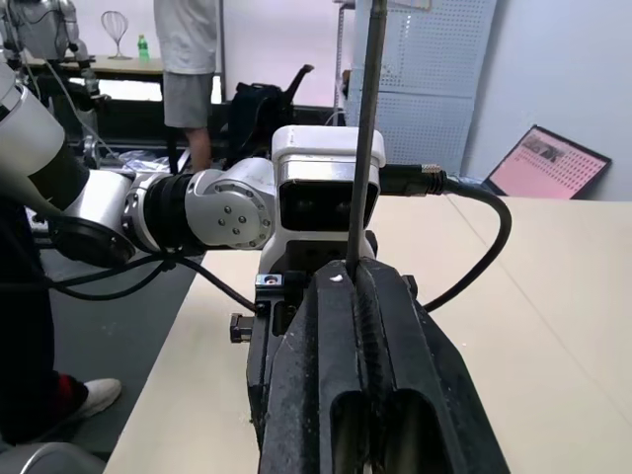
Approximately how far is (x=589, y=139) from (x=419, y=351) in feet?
3.52

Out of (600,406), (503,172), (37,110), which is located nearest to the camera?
(37,110)

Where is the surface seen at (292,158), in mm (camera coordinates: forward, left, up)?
(159, 7, 33)

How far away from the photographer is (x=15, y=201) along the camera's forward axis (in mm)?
284

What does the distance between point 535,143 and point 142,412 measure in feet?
3.68

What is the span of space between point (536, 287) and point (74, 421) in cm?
114.1

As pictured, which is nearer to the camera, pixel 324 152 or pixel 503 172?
pixel 324 152

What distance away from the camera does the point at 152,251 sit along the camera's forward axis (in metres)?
0.32

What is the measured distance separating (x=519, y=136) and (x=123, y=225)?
3.887 feet

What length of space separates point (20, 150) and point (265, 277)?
0.656 feet

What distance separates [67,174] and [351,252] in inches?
10.82

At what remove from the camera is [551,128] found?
101.5 centimetres

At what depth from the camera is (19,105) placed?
0.25m

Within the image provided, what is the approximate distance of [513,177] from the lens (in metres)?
1.05

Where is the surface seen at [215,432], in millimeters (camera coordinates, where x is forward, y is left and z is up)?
(284, 70, -143)

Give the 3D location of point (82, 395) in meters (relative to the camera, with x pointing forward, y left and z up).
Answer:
(1.018, 0.603, -0.415)

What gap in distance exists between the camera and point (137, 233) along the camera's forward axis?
30.4cm

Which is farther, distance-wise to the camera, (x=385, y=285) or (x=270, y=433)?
(x=385, y=285)

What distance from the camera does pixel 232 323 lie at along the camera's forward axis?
198 millimetres

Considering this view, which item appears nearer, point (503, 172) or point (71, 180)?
point (71, 180)

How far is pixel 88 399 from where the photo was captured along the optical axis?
1.03 meters

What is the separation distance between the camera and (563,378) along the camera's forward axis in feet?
1.14

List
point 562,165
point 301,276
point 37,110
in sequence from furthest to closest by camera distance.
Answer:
point 562,165, point 37,110, point 301,276
